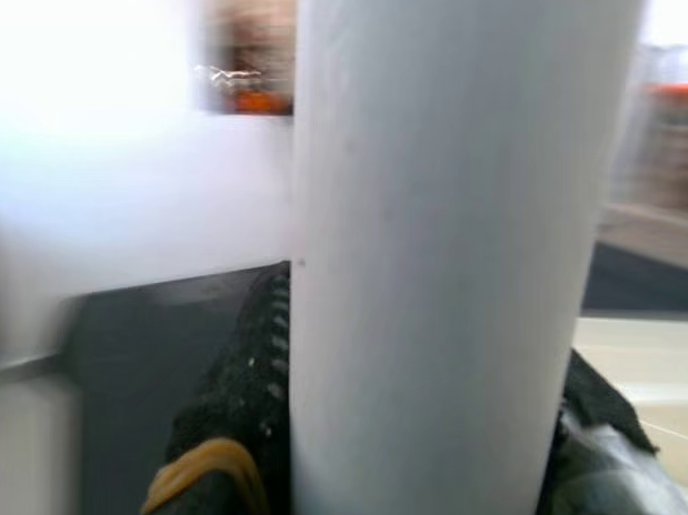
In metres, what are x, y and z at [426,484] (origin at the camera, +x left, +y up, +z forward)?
(-0.010, -0.028, 0.055)

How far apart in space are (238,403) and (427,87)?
0.045 meters

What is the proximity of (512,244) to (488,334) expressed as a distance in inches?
0.46

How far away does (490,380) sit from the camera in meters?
0.057

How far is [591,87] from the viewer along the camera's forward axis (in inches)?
1.98

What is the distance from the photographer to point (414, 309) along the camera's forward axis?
0.055 m

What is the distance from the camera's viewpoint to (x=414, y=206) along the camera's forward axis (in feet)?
0.173

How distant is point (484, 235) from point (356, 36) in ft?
0.092

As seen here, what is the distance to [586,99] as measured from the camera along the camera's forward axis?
0.050 metres

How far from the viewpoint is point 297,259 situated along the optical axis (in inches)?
2.32

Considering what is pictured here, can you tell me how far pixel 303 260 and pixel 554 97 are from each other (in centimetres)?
3.5

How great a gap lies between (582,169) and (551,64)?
0.042 ft

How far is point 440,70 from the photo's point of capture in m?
0.049

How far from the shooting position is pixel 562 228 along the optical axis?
0.179 ft

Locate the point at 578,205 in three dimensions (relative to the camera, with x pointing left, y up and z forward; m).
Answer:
(-0.028, 0.006, 0.055)

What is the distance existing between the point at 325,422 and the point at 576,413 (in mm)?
35

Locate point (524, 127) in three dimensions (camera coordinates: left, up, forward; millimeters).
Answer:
(-20, 14, 50)

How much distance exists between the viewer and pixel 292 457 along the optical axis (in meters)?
0.060
